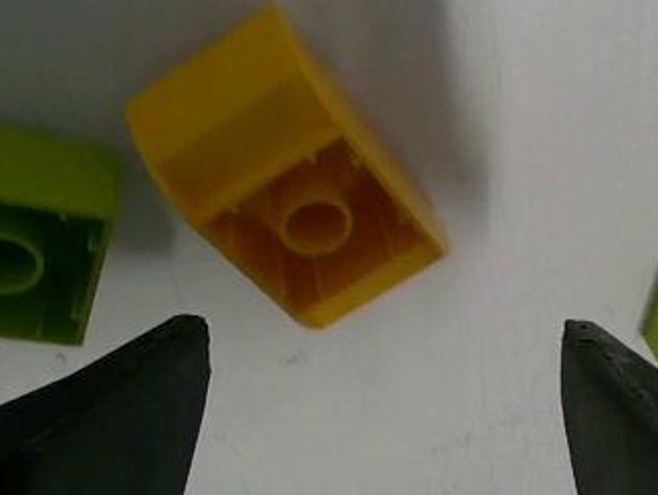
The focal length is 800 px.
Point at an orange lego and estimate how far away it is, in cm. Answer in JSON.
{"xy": [247, 136], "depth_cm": 12.8}
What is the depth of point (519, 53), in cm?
15.3
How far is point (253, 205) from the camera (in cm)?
14.2
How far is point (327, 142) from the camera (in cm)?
12.9
